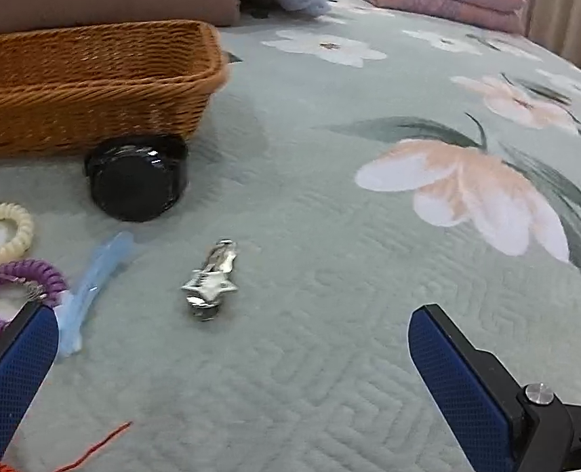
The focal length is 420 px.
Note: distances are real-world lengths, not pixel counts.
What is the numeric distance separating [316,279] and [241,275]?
0.039 metres

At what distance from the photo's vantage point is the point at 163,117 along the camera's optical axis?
25.8cm

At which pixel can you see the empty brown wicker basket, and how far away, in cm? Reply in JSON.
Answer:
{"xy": [54, 93], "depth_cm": 21.2}

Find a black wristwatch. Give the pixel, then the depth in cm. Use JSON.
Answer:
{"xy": [137, 176], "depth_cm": 21.6}

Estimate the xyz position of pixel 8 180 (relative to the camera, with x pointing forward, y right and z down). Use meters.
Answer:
(0.238, -0.193, -0.034)

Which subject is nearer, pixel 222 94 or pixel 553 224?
pixel 553 224

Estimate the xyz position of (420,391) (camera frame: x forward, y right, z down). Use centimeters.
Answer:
(16.8, 5.8, 6.8)

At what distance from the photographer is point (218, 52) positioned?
0.285 m

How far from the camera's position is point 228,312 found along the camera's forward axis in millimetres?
189

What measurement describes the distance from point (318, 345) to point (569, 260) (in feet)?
0.655

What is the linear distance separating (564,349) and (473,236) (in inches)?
3.88

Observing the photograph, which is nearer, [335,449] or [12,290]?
[335,449]

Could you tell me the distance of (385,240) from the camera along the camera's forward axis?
0.800 feet

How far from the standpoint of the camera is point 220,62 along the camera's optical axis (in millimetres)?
267

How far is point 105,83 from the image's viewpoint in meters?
0.224

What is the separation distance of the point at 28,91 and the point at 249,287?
18.2cm

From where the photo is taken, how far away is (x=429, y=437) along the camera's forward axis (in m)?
0.151

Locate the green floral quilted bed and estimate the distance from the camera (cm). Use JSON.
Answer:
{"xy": [306, 378], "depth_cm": 16.8}

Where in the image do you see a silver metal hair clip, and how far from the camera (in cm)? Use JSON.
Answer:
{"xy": [210, 281], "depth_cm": 19.3}

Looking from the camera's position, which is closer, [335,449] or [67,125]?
[335,449]

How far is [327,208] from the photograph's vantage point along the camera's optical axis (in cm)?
26.1
